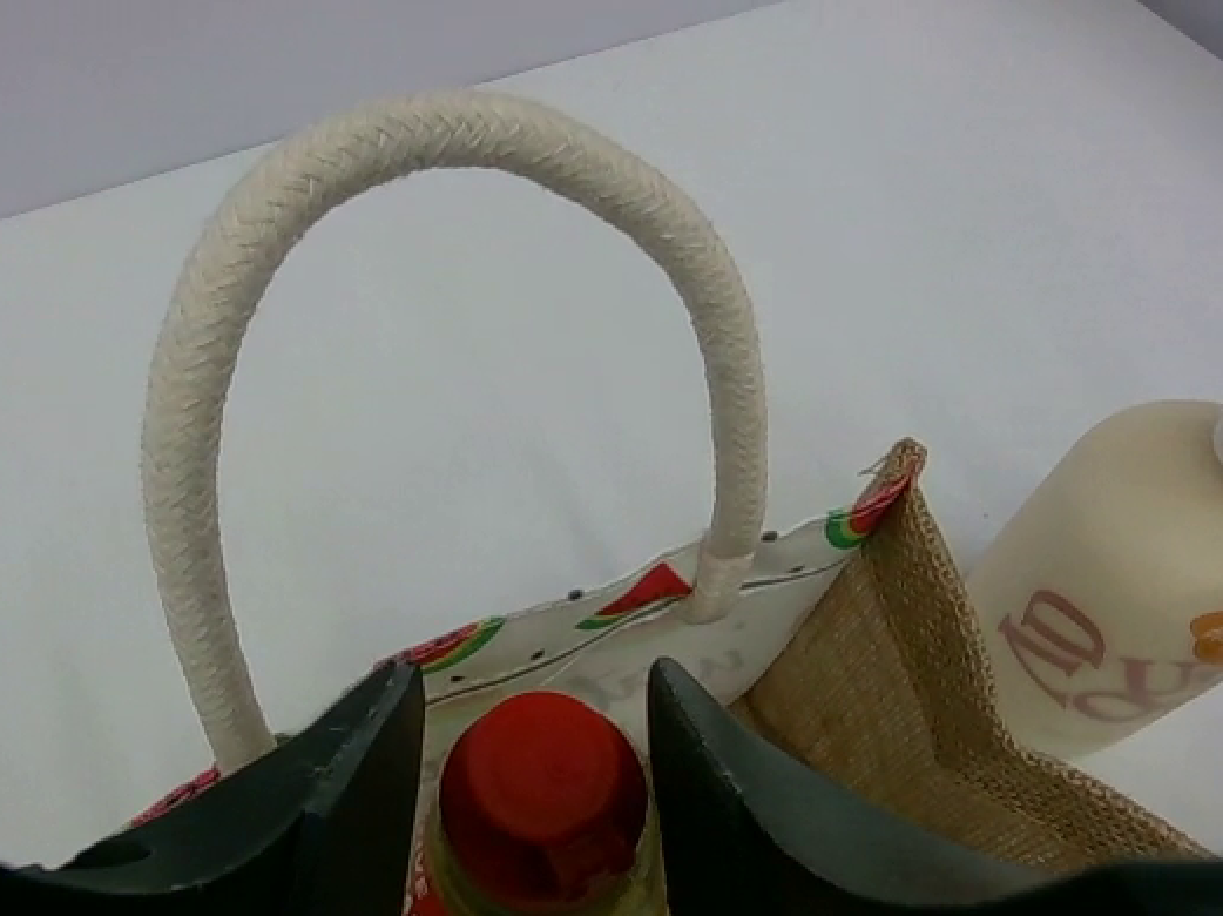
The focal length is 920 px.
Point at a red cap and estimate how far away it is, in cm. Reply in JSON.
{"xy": [543, 780], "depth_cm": 12.1}
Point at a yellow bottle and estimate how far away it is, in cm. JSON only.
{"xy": [538, 898], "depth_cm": 12.3}
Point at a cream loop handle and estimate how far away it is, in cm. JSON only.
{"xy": [381, 142], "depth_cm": 10.9}
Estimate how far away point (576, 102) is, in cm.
52.2
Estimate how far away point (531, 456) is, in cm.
39.7
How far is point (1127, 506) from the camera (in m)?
0.243
